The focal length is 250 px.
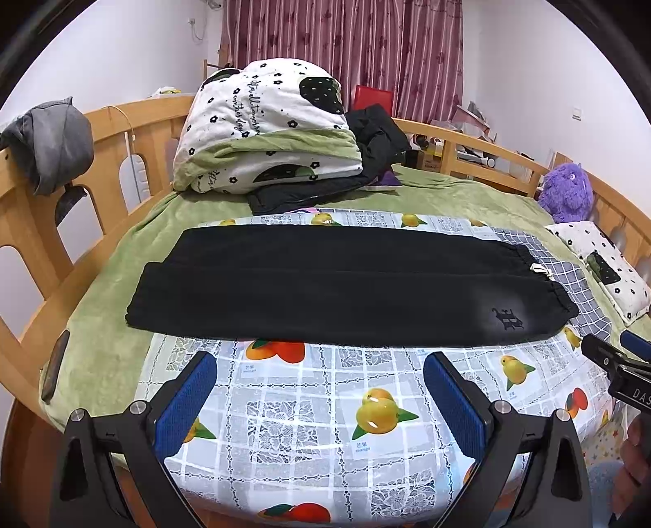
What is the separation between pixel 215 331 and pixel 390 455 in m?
0.291

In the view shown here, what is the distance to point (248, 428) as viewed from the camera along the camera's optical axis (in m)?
0.233

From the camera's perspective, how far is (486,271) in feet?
1.634

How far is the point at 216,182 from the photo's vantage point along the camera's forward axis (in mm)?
706

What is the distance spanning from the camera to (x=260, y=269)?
1.451 feet

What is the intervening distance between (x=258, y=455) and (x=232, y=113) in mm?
804

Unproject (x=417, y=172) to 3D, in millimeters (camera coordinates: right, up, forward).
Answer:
(435, 439, 1088)

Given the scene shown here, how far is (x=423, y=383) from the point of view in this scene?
29.4 cm

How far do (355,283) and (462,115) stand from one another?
239.7 cm

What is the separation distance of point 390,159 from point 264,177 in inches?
17.26

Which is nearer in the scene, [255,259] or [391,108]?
[255,259]

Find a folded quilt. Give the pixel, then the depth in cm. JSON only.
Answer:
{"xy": [263, 125], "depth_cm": 63.2}

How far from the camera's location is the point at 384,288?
0.417 metres

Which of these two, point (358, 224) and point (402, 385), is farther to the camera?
point (358, 224)

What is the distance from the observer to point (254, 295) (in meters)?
0.391

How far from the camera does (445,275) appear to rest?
45.8 centimetres

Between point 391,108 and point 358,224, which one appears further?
point 391,108

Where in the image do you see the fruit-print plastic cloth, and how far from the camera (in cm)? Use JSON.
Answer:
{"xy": [308, 411], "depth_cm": 25.9}

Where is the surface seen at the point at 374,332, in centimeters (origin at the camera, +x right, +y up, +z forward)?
(7.2, -10.0, 35.5)
